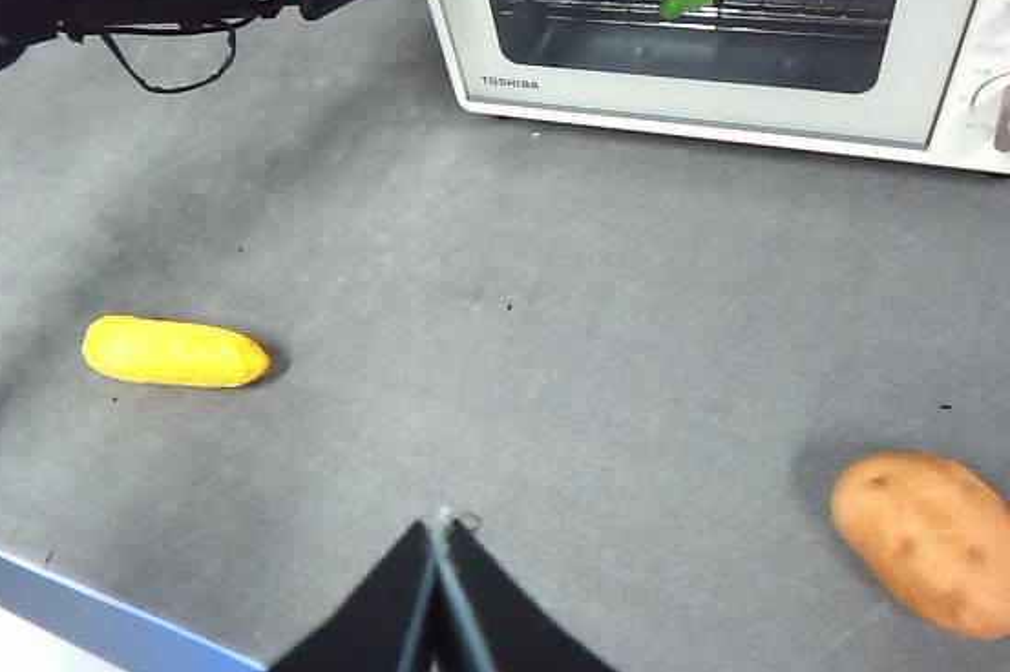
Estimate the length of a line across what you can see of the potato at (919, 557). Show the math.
Actual span ~ 7.2 cm
Edge pixels: (919, 453), (919, 616)
Span in pixels = 616 - 453 = 163 px
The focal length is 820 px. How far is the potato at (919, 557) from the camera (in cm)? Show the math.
Distance from the camera = focal length * actual span / span in pixels = 820 * 7.2 / 163 = 36.2 cm
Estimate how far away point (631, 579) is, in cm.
43.2
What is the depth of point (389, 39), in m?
0.686
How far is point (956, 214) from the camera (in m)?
0.488
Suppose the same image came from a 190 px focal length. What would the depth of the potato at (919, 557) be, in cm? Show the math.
Distance from the camera = focal length * actual span / span in pixels = 190 * 7.2 / 163 = 8.4 cm
